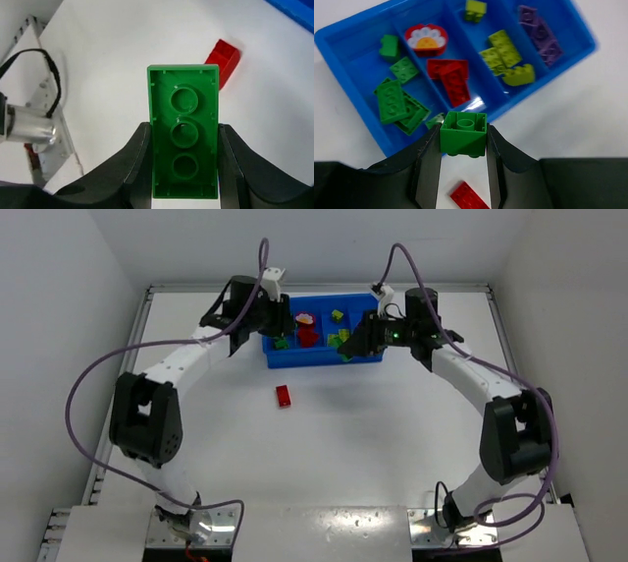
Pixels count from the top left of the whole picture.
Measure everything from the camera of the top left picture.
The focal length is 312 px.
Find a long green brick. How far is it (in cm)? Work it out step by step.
Pixel: (184, 113)
Opposite edges: (183, 65), (183, 198)
Span in pixels = 198 - 65 = 133 px
Real span: about 6.2 cm
Depth = focal length * real span / span in pixels = 312 * 6.2 / 133 = 14.5 cm
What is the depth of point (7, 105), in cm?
54.1
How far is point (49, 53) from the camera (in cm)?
68.3
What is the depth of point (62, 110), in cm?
59.8
